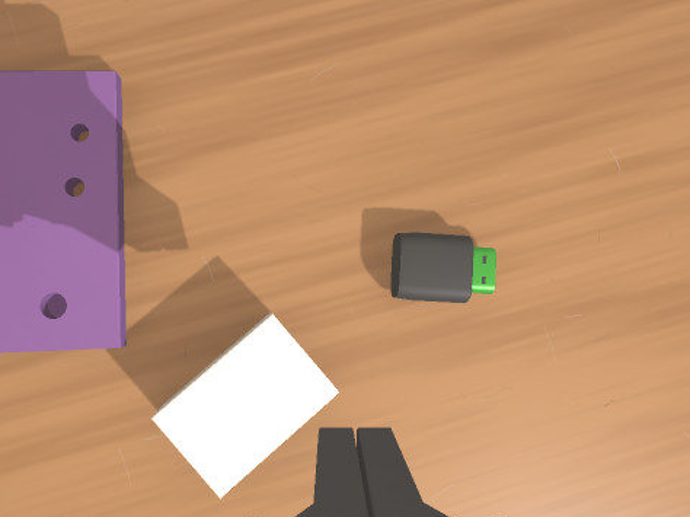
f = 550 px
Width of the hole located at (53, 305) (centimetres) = 0.8
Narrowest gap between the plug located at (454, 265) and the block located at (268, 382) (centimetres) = 3.4
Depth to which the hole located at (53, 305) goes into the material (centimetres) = 0.7
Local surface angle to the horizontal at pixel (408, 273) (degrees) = 5
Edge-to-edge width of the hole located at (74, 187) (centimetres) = 0.6
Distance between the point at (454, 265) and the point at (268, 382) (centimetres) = 7.1
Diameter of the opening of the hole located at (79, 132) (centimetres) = 0.6
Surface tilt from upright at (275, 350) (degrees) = 90
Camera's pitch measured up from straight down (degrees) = 10
